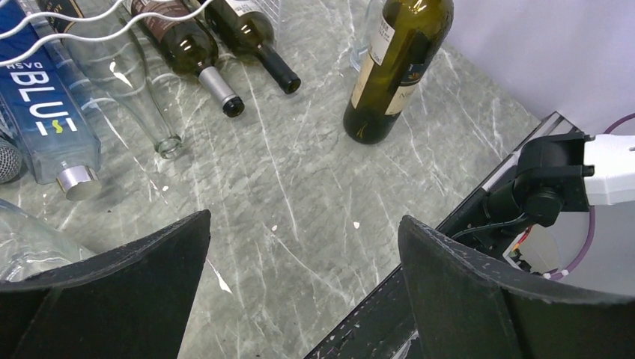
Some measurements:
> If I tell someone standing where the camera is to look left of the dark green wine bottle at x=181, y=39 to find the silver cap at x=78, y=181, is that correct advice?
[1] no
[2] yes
[2] yes
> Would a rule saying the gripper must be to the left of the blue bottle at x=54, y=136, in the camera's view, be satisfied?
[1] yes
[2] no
[2] no
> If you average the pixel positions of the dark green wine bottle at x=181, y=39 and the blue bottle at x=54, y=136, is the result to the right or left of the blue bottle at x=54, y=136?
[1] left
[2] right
[2] right
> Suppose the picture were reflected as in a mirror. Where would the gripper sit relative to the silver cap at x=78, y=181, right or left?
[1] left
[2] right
[1] left
